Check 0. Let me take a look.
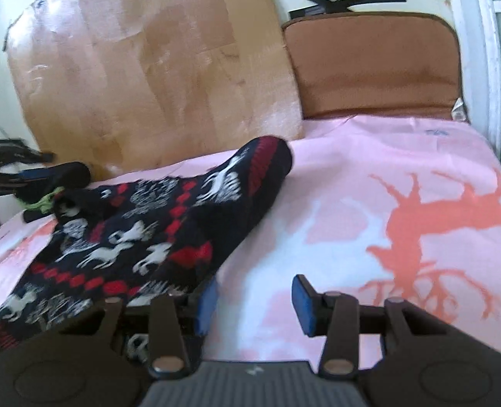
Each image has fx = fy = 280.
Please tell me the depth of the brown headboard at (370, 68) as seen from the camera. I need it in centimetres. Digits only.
51.0
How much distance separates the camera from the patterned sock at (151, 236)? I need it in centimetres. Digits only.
30.6
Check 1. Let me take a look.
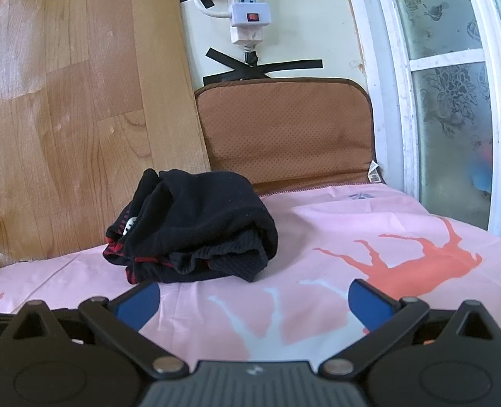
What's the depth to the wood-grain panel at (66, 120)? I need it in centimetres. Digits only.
42.5
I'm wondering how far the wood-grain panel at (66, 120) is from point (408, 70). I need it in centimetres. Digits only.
65.0
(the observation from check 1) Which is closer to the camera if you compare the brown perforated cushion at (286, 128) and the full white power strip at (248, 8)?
full white power strip
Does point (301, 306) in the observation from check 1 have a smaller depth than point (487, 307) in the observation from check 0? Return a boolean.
False
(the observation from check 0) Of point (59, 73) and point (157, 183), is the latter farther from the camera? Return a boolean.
False
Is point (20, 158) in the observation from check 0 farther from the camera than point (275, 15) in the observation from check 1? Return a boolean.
False
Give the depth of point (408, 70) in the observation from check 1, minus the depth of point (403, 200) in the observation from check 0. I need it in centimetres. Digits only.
17.3
